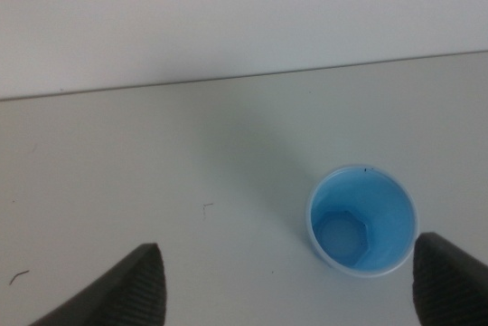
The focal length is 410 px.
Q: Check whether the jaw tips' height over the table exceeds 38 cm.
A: Nope.
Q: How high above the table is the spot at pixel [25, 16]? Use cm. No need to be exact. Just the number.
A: 10
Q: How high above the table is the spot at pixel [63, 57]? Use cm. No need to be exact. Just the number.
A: 5
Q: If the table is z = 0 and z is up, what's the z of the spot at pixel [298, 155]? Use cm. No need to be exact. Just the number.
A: 0
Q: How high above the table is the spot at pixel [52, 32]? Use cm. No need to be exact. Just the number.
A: 8
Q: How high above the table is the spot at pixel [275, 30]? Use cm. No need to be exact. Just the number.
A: 6
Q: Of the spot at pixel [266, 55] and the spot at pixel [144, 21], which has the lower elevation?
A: spot at pixel [266, 55]
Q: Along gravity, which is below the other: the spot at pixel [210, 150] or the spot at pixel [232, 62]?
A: spot at pixel [210, 150]
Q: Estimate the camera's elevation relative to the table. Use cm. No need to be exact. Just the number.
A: 33
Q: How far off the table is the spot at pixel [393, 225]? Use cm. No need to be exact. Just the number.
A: 5
